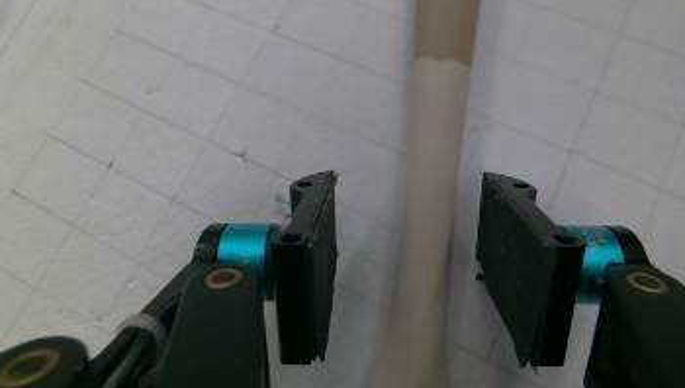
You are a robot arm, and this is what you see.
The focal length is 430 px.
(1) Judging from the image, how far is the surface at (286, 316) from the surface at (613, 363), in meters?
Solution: About 0.051 m, straight-line.
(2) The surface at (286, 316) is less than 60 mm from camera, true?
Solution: No.
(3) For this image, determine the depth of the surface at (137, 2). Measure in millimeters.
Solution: Its depth is about 142 mm.
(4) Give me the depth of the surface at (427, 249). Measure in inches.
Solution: 4.3 in from the camera.
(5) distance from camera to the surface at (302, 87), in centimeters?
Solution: Estimated at 12.7 cm.
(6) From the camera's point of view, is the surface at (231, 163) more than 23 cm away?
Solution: No.
